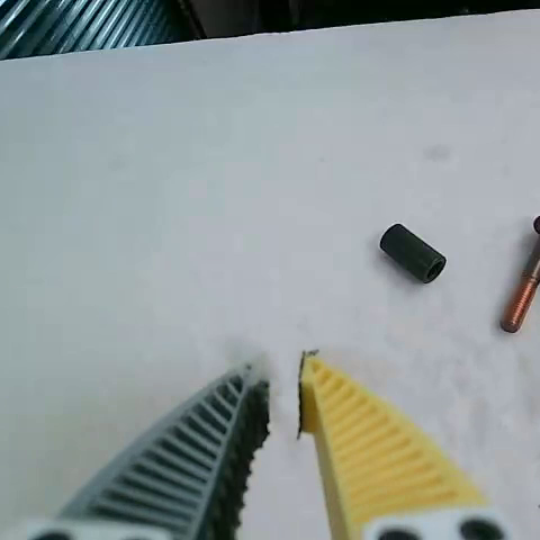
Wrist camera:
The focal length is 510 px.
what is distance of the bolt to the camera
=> 26.9 cm
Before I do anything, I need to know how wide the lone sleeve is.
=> 2.0 cm
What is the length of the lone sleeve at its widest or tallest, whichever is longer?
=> 3.9 cm
